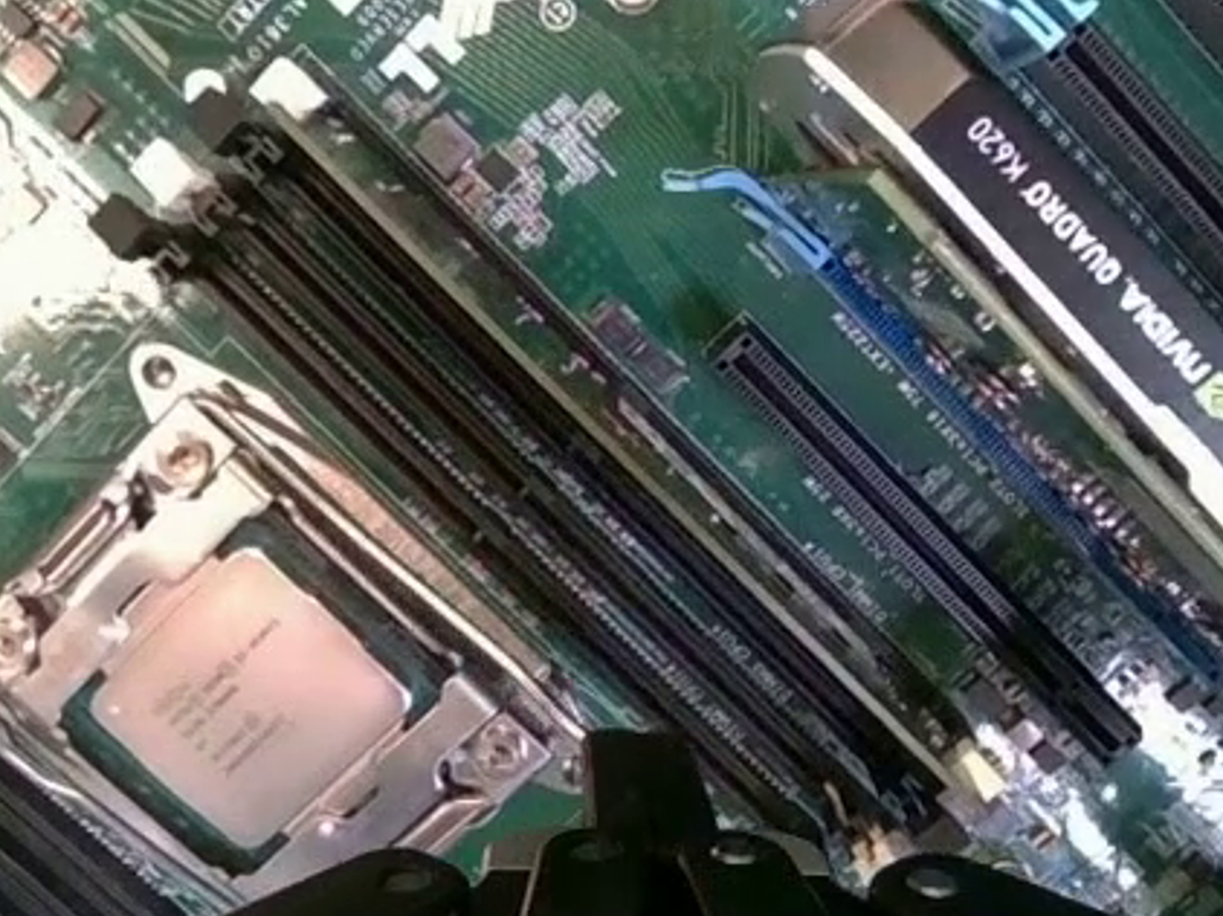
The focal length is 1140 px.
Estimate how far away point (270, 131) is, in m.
0.159
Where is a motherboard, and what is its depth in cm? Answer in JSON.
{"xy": [581, 137], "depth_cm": 17.0}
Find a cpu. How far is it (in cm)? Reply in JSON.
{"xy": [247, 705], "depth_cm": 18.5}
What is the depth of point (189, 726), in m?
0.187
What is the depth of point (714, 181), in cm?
15.5
